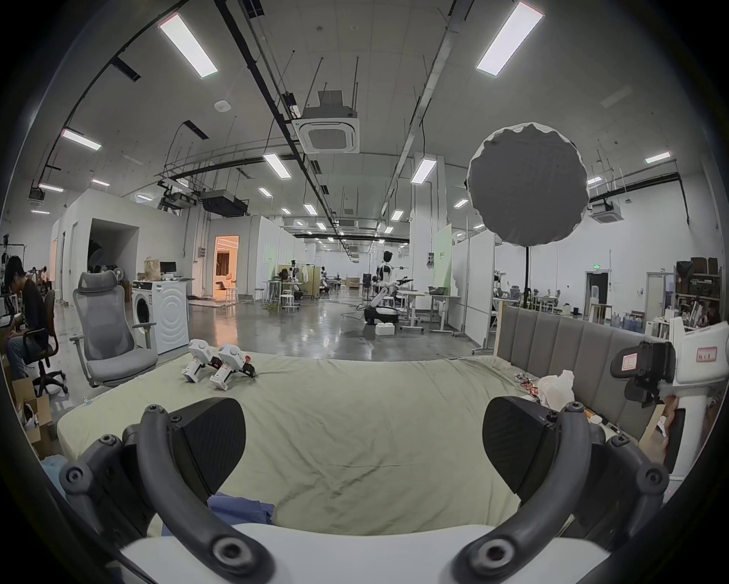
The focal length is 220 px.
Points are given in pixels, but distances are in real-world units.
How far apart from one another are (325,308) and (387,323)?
9.144 ft

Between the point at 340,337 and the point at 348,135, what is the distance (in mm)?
3332

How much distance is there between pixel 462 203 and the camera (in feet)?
22.912

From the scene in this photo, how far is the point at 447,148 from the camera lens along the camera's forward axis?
517.1 cm

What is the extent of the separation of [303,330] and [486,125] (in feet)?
20.948

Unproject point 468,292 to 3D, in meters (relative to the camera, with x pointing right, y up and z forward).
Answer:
(1.820, -0.012, 3.521)

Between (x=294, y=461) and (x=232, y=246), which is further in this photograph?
(x=232, y=246)

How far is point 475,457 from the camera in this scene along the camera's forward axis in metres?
0.438

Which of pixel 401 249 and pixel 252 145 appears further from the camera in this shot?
pixel 401 249

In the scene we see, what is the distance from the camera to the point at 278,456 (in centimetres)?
43.8

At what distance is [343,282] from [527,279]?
21.562ft

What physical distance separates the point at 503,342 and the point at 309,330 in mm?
3280

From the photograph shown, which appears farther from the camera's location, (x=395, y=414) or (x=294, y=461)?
(x=395, y=414)

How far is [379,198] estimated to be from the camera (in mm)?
8085

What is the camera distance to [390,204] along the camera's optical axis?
25.191ft

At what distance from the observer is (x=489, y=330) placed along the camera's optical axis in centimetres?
271.5

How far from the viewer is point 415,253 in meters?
6.132

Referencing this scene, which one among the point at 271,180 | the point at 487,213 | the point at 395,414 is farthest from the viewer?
the point at 271,180

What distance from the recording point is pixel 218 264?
6.560 metres

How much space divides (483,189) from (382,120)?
514.1cm

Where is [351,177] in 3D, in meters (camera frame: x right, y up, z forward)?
(-0.499, 4.267, 7.366)

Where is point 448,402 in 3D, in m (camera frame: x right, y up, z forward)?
(0.340, -0.449, 0.762)

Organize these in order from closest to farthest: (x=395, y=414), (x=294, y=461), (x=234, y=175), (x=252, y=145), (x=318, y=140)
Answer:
(x=294, y=461), (x=395, y=414), (x=318, y=140), (x=252, y=145), (x=234, y=175)
